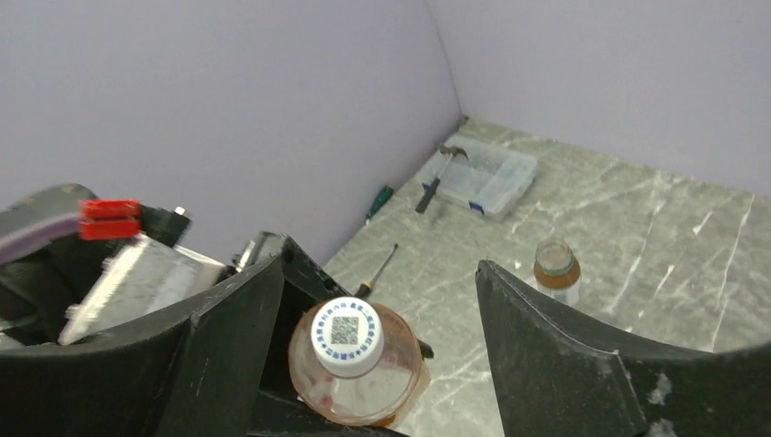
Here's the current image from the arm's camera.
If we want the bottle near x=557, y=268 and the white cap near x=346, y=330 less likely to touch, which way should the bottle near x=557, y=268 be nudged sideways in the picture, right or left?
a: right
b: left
a
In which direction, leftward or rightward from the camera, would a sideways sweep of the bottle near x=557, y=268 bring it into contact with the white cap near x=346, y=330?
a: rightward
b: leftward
b
